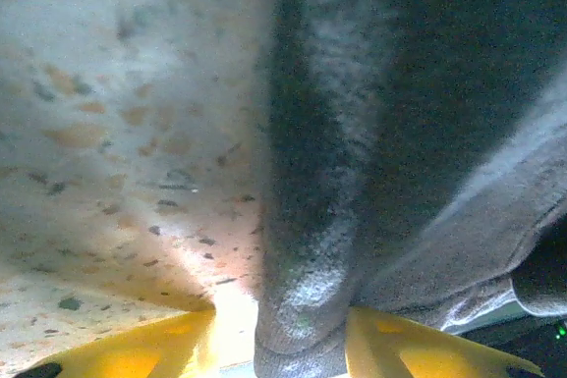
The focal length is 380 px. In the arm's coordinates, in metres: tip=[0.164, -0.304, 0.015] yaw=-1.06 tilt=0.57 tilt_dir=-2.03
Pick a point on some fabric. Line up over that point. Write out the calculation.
Fabric: at (430, 128)
Where the gripper would land: (282, 324)
Offset right in the picture ~ 0.022 m
Offset up in the picture ~ 0.058 m
Picture right, in the arm's axes = (cos(yaw), sin(yaw)) = (cos(-1.06), sin(-1.06)) = (0.489, -0.872)
Picture up, in the arm's axes = (-sin(yaw), cos(yaw)) = (0.872, 0.489)
Move = offset right * picture right + offset up * picture up = 0.022 * (0.489, -0.872) + 0.058 * (0.872, 0.489) = (0.061, 0.009) m
New position = tip + move = (0.164, -0.304) + (0.061, 0.009) = (0.225, -0.295) m
Length of the move = sqrt(0.061**2 + 0.009**2) = 0.062 m
Already lined up (within 0.02 m)? 0.062 >= 0.02, so no
